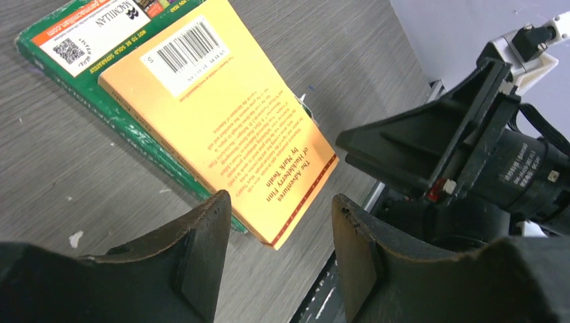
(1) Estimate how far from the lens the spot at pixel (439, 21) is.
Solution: 17.9 in.
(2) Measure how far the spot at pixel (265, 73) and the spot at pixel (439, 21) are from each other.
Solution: 14.7 in.
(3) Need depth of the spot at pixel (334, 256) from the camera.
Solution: 13.1 in.
